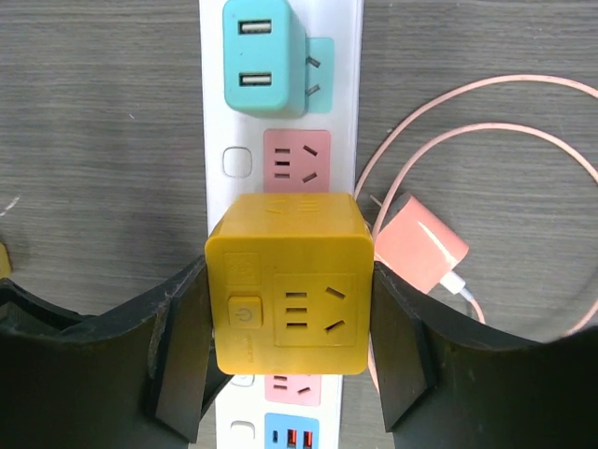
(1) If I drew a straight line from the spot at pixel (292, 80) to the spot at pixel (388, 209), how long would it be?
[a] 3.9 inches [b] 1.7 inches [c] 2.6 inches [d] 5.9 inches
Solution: a
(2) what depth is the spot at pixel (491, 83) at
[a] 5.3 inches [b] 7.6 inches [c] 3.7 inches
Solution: b
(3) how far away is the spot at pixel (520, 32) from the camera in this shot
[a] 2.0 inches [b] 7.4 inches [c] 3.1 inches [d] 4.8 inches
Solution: b
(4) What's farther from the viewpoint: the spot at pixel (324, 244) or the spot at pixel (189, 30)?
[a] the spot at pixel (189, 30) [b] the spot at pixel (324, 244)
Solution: a
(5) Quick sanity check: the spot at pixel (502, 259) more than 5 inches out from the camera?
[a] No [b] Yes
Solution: b
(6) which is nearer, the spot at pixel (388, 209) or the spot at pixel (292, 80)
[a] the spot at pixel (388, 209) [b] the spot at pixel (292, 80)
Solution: b
